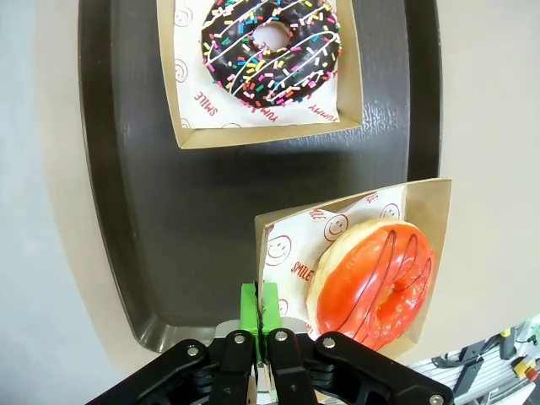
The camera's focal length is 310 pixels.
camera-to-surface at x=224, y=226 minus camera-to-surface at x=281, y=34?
2.9in
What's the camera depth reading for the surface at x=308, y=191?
10.3in
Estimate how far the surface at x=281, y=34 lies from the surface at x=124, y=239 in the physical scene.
8.5in
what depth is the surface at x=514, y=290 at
13.5in
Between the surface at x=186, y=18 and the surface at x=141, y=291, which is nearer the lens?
The surface at x=186, y=18
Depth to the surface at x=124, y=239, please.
10.1in
